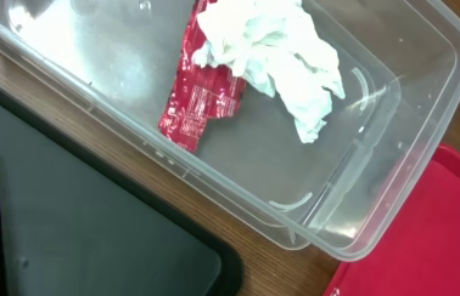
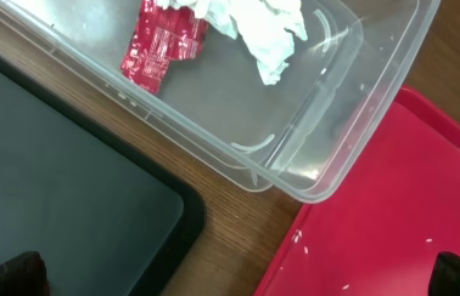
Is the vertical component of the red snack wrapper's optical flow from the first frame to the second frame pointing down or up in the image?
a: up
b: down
a: up
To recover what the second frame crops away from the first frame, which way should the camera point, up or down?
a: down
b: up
b: up
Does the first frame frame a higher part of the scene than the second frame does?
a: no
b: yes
b: yes
